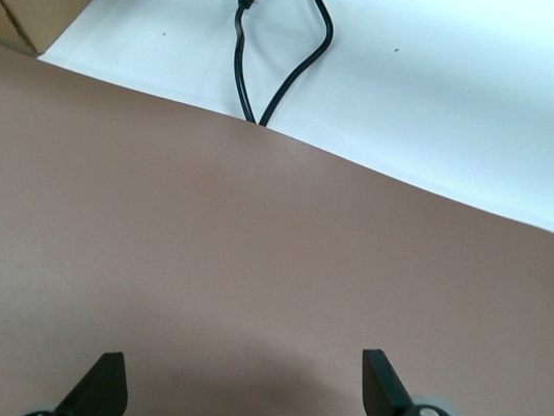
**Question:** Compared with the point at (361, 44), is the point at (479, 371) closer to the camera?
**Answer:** yes

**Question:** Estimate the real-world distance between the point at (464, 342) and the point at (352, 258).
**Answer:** 79 millimetres

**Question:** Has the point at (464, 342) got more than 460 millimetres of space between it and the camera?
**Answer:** no

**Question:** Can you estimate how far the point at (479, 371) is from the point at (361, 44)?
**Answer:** 261 millimetres

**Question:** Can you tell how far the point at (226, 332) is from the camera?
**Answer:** 236 millimetres

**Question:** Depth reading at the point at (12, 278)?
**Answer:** 251 millimetres

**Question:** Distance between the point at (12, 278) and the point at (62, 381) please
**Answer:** 76 millimetres

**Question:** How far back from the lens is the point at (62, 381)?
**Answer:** 225 millimetres

